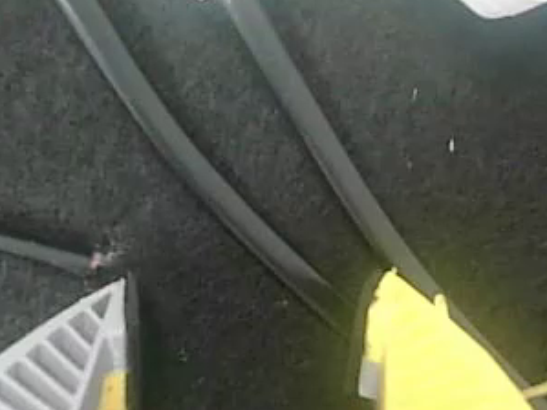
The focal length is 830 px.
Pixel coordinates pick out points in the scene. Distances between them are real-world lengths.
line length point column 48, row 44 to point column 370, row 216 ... 5.1 centimeters
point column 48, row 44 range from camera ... 11.1 centimeters
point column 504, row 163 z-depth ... 12.5 centimeters
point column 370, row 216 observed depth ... 12.1 centimeters
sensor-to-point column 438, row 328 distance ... 10.6 centimeters
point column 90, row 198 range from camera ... 11.5 centimeters
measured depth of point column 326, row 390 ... 12.6 centimeters
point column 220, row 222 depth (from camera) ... 11.9 centimeters
